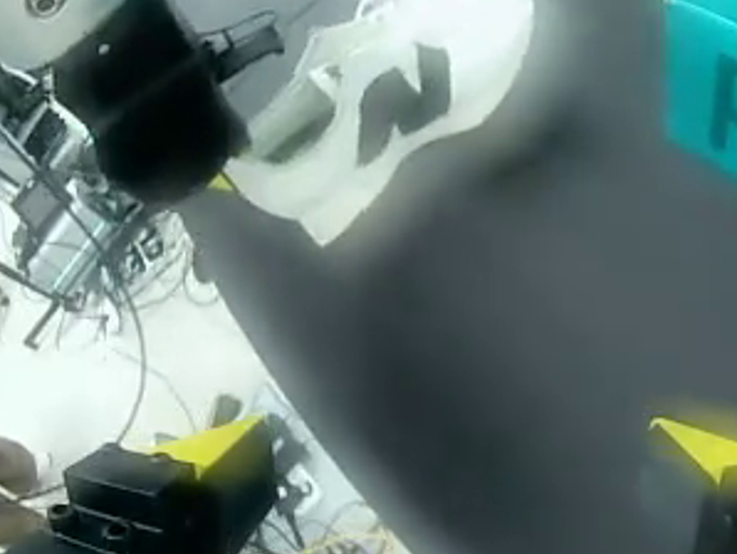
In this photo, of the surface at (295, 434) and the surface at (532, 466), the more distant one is the surface at (295, 434).
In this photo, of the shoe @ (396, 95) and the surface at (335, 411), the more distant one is the surface at (335, 411).
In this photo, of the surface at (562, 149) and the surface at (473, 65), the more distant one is the surface at (562, 149).
